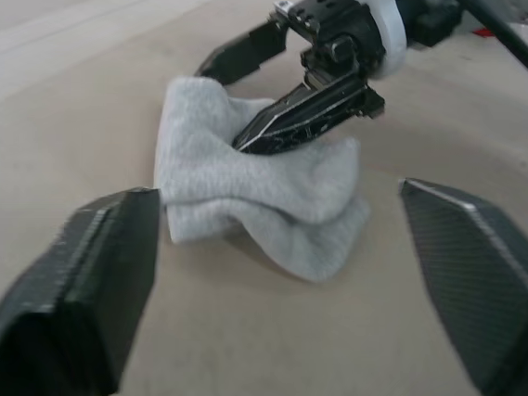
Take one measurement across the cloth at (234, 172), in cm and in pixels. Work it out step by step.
Physical span ≈ 11.5 cm
Opposite edges: (157, 150), (368, 211)
Apparent span = sqrt((368 - 157)^2 + (211 - 150)^2) = 220 px
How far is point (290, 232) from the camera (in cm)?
16.9
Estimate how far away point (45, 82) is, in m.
0.230
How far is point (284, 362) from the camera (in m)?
0.142
